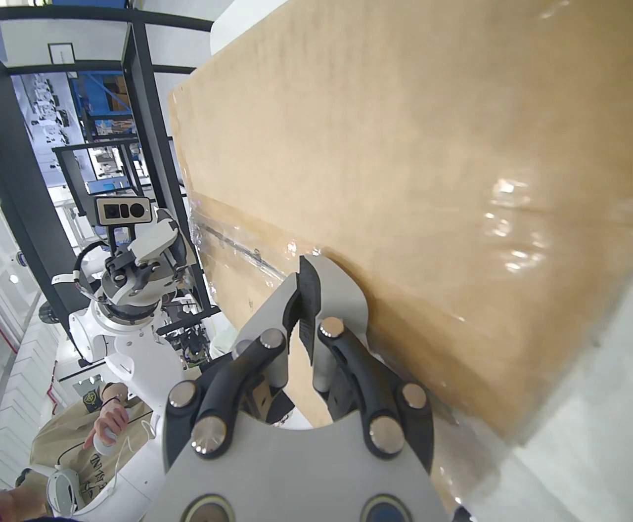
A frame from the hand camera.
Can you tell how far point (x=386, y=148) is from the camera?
75 mm
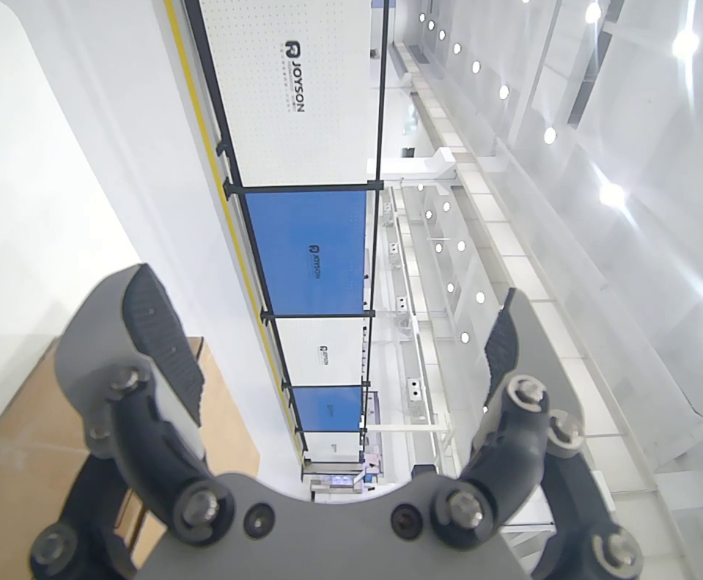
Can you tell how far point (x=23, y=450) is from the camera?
266 mm
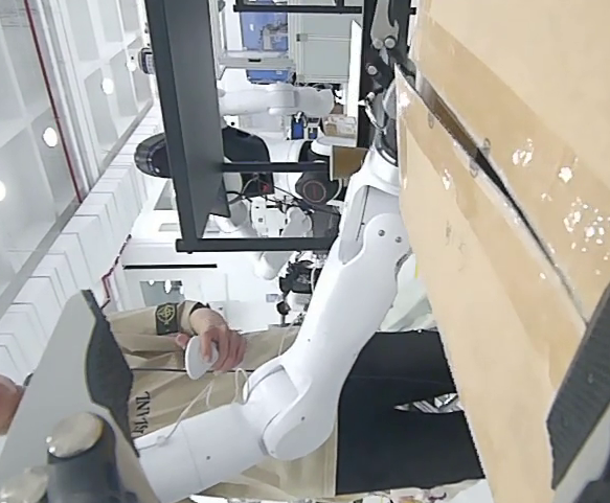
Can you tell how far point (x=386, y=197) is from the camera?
497 mm
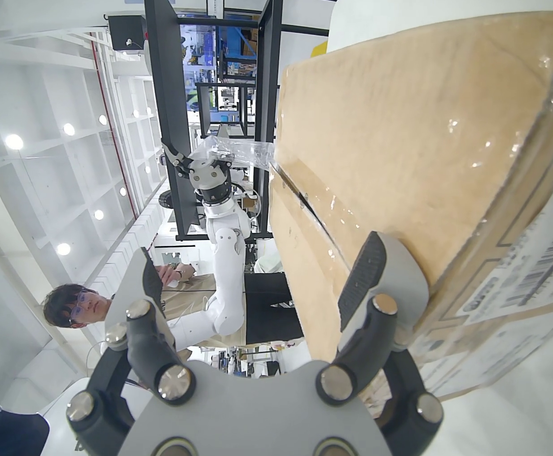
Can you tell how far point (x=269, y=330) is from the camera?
869 mm
